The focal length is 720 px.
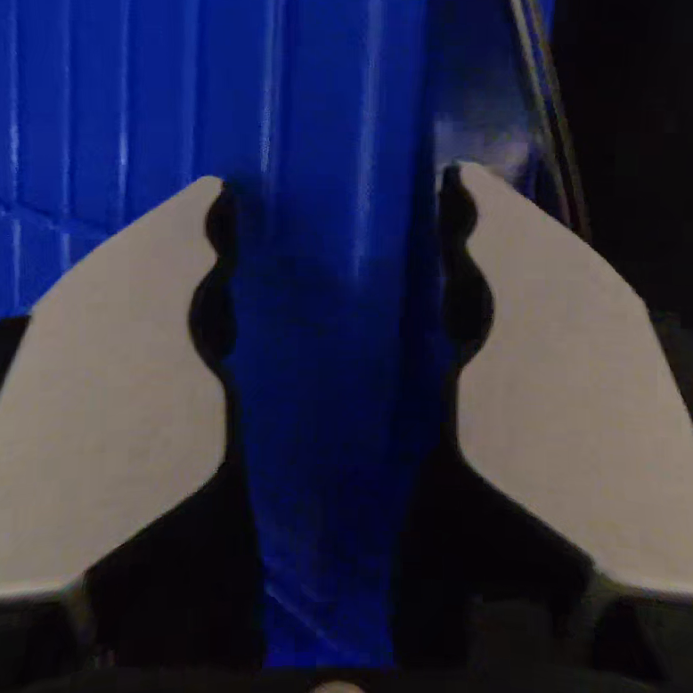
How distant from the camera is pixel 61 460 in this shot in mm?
77

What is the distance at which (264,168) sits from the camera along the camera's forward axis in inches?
5.22

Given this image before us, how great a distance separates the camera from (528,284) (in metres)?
0.10

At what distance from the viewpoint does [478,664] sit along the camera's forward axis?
0.200ft

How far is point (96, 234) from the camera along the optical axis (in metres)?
0.18

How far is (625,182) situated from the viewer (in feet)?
0.77

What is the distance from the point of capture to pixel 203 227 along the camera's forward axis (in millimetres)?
108
